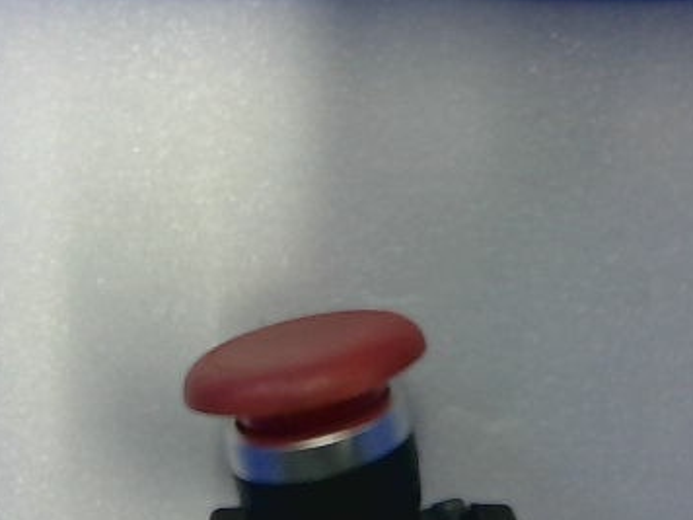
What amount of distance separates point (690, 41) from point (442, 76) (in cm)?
4.4

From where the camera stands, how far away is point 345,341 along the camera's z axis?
0.459ft

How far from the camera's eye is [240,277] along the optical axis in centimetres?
16.4

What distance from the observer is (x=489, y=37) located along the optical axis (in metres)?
0.161

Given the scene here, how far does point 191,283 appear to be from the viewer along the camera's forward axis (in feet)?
0.537

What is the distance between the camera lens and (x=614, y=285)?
0.166 m

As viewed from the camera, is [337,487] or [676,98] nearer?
[337,487]

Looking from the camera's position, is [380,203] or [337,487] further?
[380,203]

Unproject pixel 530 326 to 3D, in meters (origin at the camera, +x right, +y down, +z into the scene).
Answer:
(0.033, 0.012, 0.166)

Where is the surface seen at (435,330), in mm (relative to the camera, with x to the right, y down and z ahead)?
(16, 13, 166)

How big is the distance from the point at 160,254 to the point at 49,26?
4.5 centimetres

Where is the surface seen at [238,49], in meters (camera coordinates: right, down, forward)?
(-0.019, -0.038, 0.160)

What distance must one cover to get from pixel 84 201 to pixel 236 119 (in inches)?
1.23

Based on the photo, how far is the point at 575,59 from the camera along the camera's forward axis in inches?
6.37

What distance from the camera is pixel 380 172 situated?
163mm

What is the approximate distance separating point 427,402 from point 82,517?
6.8cm

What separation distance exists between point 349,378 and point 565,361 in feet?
0.171

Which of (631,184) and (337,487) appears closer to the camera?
(337,487)

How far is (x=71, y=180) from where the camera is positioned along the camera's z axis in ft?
0.528

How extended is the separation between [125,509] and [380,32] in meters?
0.099

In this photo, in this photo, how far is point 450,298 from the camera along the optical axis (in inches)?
6.51
